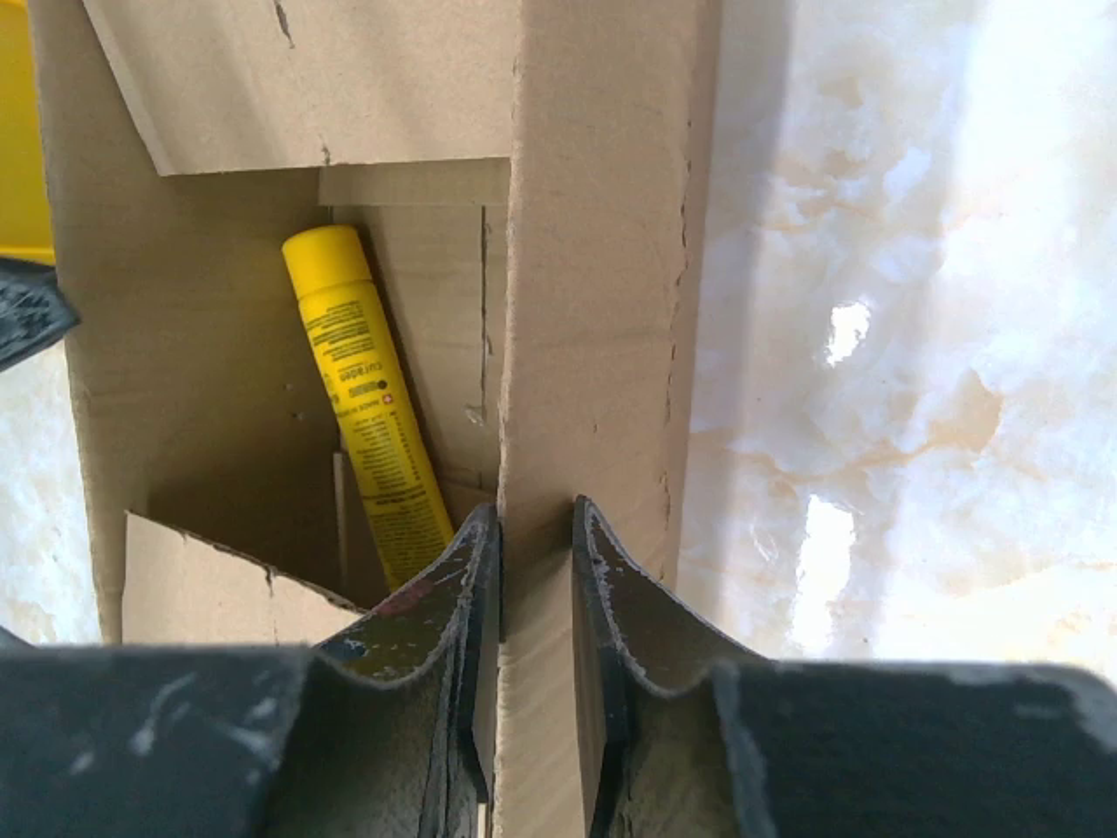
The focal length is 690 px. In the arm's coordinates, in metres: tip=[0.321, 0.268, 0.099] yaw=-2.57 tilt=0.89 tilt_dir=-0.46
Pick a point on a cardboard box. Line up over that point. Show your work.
Cardboard box: pixel (552, 379)
Where the gripper would land: (641, 475)
Gap right in the picture ≈ 0.008 m (measured in the arm's xy plane; from this camera angle, the point appears left of the landing spot)
Gap up in the picture ≈ 0.031 m
Picture right, in the arm's axes = (cos(yaw), sin(yaw)) = (cos(-2.57), sin(-2.57)) = (-0.841, -0.541)
Picture up, in the arm's axes = (-sin(yaw), cos(yaw)) = (0.541, -0.841)
Move = gap right × picture right + gap up × picture up = 0.008 × (-0.841, -0.541) + 0.031 × (0.541, -0.841) = (0.010, -0.030) m
New position = tip + move = (0.321, 0.268) + (0.010, -0.030) = (0.331, 0.238) m
Length of the move = √(0.010² + (-0.030)²) = 0.032 m
Lined up before the move (within 0.02 m)? 0.032 ≥ 0.02, so no
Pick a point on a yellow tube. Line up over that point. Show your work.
Yellow tube: pixel (332, 278)
Where the gripper would land: (641, 475)
Gap right in the picture ≈ -0.124 m
Gap up in the picture ≈ 0.058 m
Picture right, in the arm's axes = (cos(yaw), sin(yaw)) = (cos(-2.57), sin(-2.57)) = (-0.841, -0.541)
Picture up, in the arm's axes = (-sin(yaw), cos(yaw)) = (0.541, -0.841)
Move = gap right × picture right + gap up × picture up = -0.124 × (-0.841, -0.541) + 0.058 × (0.541, -0.841) = (0.136, 0.018) m
New position = tip + move = (0.321, 0.268) + (0.136, 0.018) = (0.457, 0.286) m
Length of the move = √(0.136² + 0.018²) = 0.137 m
Lined up before the move (within 0.02 m)? 0.137 ≥ 0.02, so no
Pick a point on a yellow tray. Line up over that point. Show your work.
Yellow tray: pixel (28, 199)
Where the gripper would land: (641, 475)
Gap right in the picture ≈ -0.370 m
Gap up in the picture ≈ 0.109 m
Picture right, in the arm's axes = (cos(yaw), sin(yaw)) = (cos(-2.57), sin(-2.57)) = (-0.841, -0.541)
Picture up, in the arm's axes = (-sin(yaw), cos(yaw)) = (0.541, -0.841)
Move = gap right × picture right + gap up × picture up = -0.370 × (-0.841, -0.541) + 0.109 × (0.541, -0.841) = (0.370, 0.109) m
New position = tip + move = (0.321, 0.268) + (0.370, 0.109) = (0.691, 0.377) m
Length of the move = √(0.370² + 0.109²) = 0.386 m
Lined up before the move (within 0.02 m)? 0.386 ≥ 0.02, so no
